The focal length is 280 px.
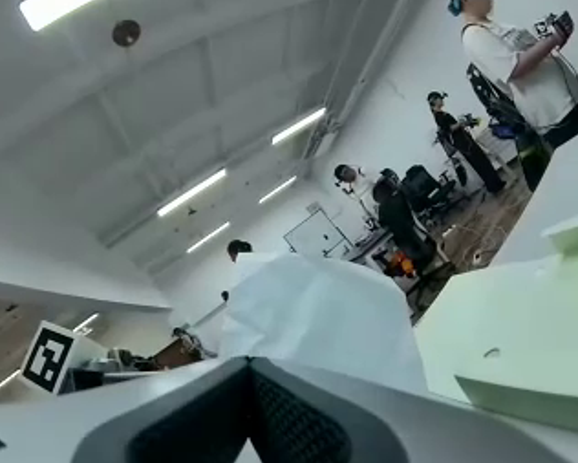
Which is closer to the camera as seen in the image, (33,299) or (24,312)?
(33,299)

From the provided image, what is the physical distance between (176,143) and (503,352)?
4.781 metres

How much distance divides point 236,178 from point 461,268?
187.81 inches

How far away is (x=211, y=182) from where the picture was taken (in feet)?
14.044

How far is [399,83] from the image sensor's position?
183.80 inches

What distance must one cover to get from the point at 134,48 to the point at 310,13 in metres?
2.850

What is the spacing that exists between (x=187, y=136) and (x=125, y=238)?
2.467m

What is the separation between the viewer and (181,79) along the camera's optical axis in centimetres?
333.8

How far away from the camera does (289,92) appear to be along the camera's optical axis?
5.174 m

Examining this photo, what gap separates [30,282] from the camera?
1.839 meters

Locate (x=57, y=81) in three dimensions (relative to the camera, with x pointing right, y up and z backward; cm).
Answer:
(-237.9, 159.5, -210.0)

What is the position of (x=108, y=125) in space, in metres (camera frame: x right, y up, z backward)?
(-2.343, 1.414, -3.059)

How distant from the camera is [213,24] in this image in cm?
290.0

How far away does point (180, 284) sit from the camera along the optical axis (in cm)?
653.1

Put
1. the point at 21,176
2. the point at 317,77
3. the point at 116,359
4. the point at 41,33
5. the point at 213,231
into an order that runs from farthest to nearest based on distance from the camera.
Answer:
1. the point at 213,231
2. the point at 317,77
3. the point at 21,176
4. the point at 41,33
5. the point at 116,359

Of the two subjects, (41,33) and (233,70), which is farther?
(233,70)

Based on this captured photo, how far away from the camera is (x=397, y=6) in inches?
128.55
